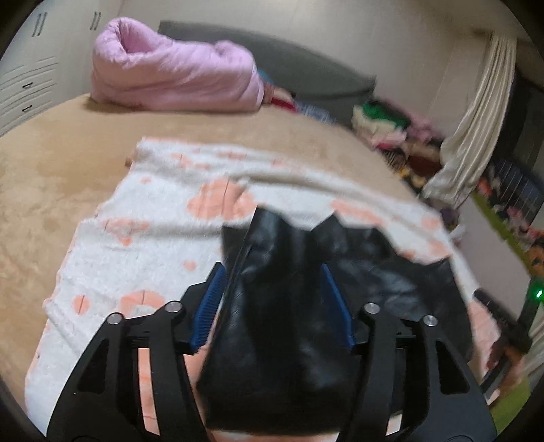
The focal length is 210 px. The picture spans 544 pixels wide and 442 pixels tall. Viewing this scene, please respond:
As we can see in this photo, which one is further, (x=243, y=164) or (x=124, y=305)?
(x=243, y=164)

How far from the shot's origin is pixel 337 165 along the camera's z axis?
2.427 feet

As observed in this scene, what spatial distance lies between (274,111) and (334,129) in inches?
19.86

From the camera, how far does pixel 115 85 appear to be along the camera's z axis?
510 mm

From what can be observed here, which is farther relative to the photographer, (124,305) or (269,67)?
(269,67)

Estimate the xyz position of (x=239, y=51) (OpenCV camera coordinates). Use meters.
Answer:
(-0.157, -0.797, 0.774)

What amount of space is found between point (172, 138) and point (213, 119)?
0.289m

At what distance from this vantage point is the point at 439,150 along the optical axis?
55.58 inches

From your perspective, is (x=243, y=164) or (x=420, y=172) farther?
(x=420, y=172)

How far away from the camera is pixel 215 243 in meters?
0.273

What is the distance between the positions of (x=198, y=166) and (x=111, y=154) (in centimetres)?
22.4

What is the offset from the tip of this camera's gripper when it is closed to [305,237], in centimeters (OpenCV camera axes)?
(5.1, -0.5, 17.5)

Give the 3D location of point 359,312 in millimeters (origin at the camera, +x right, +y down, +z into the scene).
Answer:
(35, 38, 71)

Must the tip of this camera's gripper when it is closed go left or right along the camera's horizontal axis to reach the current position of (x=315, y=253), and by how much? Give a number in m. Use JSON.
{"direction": "right", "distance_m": 0.062}

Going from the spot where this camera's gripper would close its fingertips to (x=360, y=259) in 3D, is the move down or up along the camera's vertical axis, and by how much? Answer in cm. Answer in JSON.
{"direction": "down", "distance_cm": 3.6}

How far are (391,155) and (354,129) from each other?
18.99 inches

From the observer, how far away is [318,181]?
1.622 ft

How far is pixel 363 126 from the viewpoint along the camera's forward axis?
1552 mm

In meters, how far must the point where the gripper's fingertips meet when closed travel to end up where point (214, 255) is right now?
0.147

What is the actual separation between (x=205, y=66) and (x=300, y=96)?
124.8cm

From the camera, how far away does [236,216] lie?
317 mm

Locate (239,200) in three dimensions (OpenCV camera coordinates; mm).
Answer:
(-55, -28, 359)

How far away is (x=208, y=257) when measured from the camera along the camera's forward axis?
0.824ft

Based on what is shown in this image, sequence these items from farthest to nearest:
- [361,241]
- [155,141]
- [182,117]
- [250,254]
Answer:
[182,117] > [155,141] > [361,241] > [250,254]

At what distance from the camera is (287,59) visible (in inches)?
57.71

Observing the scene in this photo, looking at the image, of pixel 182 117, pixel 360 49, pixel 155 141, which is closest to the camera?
pixel 155 141

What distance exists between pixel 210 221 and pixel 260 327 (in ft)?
0.537
